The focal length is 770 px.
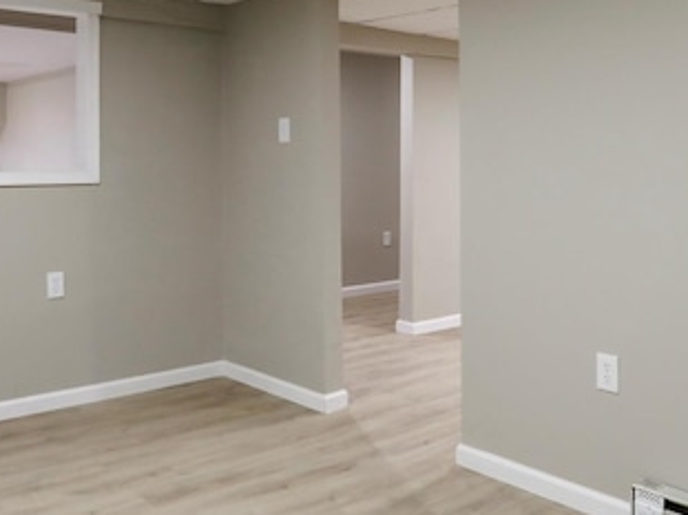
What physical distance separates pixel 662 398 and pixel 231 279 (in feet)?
8.39

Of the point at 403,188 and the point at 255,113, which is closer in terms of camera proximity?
the point at 255,113

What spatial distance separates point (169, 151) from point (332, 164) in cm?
102

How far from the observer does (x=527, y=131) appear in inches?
115

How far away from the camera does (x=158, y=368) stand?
4348 mm

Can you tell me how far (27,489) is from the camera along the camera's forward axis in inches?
120

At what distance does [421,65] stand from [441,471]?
321 cm

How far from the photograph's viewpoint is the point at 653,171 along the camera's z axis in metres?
2.58

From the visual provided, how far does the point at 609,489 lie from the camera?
9.25ft

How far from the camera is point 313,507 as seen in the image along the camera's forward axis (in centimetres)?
293

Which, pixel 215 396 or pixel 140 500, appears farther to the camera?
pixel 215 396

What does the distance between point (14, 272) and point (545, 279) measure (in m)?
2.53

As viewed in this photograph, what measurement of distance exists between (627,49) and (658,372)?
108cm

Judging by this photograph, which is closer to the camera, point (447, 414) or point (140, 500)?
point (140, 500)

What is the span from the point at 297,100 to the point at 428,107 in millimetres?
1923

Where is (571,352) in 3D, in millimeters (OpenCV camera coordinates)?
(820, 333, 2873)

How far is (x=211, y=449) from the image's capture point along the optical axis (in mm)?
3466

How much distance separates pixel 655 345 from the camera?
2.64m

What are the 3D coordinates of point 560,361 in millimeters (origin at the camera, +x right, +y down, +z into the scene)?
(791, 370, 2914)

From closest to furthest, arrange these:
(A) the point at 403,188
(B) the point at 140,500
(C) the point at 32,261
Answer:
1. (B) the point at 140,500
2. (C) the point at 32,261
3. (A) the point at 403,188

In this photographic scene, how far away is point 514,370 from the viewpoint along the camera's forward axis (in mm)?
3072

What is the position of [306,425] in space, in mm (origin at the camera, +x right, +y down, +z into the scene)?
(-184, 785, 3785)

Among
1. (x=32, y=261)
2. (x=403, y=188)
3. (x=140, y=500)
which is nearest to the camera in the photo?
(x=140, y=500)
